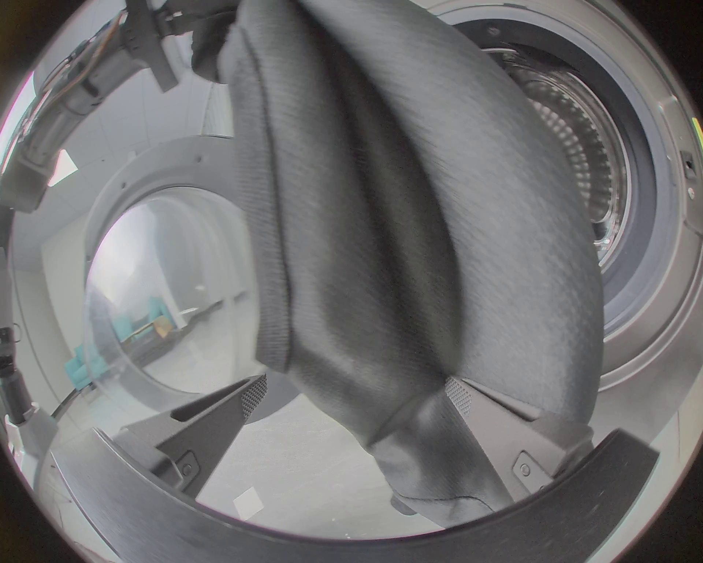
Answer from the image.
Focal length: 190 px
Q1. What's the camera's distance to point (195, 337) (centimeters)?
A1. 21.2 cm

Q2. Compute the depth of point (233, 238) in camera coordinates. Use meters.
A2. 0.200 m

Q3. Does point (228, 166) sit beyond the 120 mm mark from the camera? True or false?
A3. true

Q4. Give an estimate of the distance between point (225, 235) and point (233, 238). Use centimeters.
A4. 1.1 cm

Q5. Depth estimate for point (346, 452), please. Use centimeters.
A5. 36.1 cm

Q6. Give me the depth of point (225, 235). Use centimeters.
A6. 19.7 cm

